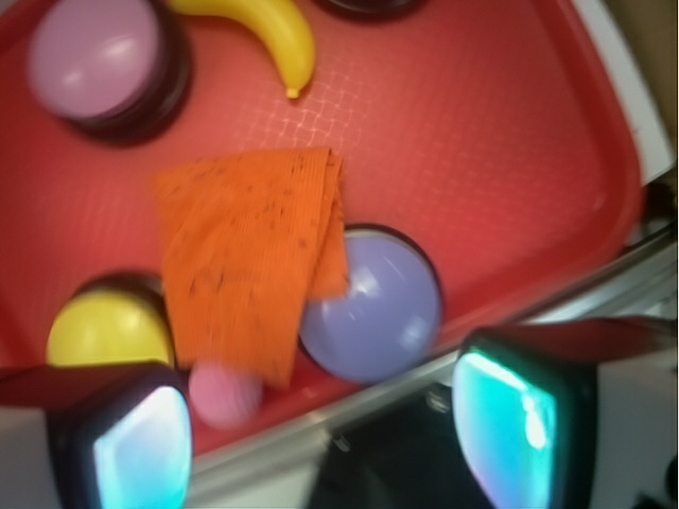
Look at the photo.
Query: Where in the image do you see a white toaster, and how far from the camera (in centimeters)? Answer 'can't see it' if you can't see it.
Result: can't see it
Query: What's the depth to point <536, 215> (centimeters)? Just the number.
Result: 20.2
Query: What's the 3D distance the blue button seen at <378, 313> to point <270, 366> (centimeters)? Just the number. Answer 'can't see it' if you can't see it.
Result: 5.7
